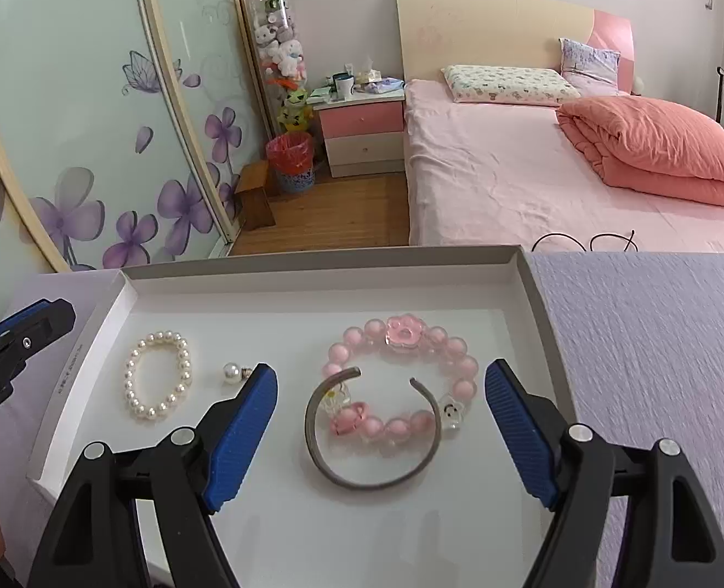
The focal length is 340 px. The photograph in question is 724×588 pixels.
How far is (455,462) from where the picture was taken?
14.8cm

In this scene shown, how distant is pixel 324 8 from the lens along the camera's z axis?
1.393 meters

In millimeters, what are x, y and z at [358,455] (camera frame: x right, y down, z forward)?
(-3, 82, 159)

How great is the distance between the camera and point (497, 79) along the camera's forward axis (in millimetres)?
1292

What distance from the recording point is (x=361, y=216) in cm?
157.2

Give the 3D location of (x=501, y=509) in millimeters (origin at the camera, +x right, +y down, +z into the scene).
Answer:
(64, 104, 127)

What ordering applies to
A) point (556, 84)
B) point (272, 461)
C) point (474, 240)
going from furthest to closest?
1. point (556, 84)
2. point (474, 240)
3. point (272, 461)

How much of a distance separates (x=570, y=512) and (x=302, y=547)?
13.5 cm

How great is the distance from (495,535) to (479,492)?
0.024 meters

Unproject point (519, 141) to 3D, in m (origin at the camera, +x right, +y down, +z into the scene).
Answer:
(0.556, -0.539, 1.019)

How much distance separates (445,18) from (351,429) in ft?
6.546

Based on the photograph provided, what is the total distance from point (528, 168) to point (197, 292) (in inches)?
38.72

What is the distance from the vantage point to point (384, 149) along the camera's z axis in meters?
1.701

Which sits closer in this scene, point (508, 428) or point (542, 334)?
point (508, 428)

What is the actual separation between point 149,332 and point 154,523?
15.2 centimetres

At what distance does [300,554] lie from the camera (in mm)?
126

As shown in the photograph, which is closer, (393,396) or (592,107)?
(393,396)

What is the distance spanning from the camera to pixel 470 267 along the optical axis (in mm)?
214

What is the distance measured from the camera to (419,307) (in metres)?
0.215

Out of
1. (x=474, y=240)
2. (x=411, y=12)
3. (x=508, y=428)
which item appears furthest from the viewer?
(x=411, y=12)

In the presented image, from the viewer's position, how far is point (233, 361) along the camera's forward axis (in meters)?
0.208

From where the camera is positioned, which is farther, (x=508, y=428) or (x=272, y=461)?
(x=272, y=461)

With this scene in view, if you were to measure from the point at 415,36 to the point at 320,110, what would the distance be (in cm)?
68.7
